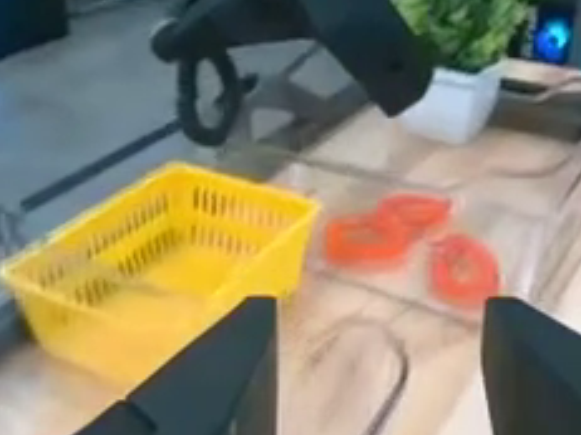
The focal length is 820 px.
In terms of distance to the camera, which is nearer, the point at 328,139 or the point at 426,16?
the point at 426,16

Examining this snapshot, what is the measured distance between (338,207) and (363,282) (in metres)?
0.103

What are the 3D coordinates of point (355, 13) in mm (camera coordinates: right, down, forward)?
(25, -79, 314)

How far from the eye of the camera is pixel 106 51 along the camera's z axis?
3.818 metres

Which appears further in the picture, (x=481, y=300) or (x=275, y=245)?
(x=481, y=300)

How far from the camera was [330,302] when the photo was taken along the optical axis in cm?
50.9

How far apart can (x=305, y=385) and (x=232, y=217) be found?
137 millimetres

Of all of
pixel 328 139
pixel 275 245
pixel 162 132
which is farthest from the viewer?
pixel 162 132

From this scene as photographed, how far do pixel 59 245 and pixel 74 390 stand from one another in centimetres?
8.9

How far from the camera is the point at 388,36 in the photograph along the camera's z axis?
0.320 m

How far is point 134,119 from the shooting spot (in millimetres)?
3119

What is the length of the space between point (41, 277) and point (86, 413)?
0.287ft

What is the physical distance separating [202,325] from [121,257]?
126 millimetres

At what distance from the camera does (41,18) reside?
3.932m

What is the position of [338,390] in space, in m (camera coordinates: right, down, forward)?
(0.026, 0.093, 0.439)

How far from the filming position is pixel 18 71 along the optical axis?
3579mm

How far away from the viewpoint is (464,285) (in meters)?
0.514

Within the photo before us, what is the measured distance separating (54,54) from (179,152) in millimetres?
1271

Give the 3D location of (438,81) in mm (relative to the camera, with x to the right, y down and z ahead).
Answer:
(127, -116, 689)

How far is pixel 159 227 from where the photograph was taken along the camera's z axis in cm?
53.9

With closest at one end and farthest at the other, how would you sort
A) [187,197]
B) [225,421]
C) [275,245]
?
[225,421], [275,245], [187,197]

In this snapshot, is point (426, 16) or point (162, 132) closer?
point (426, 16)

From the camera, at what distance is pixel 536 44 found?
2641mm
